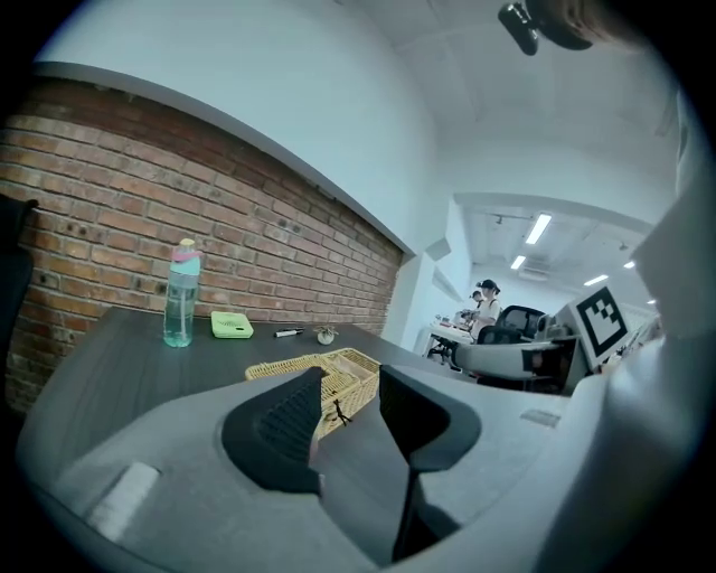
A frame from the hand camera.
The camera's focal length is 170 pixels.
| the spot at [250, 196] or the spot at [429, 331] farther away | The spot at [429, 331] |
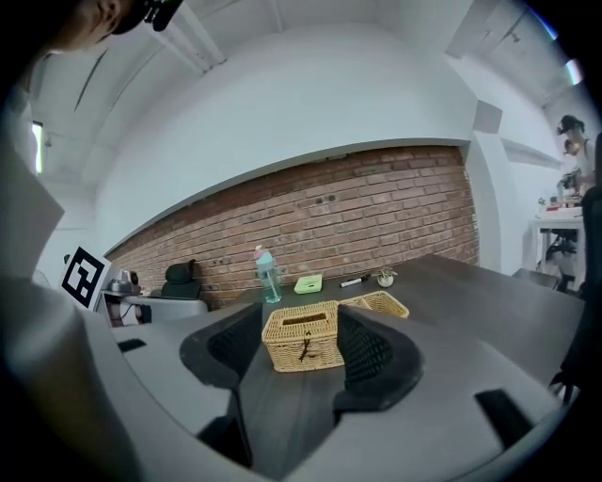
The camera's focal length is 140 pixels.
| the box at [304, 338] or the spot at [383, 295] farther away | The spot at [383, 295] |
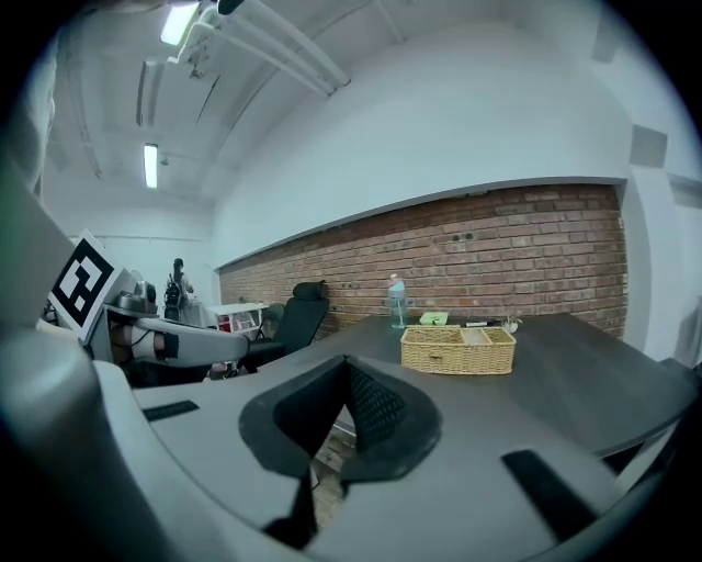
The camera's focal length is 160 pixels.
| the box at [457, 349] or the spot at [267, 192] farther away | The spot at [267, 192] |
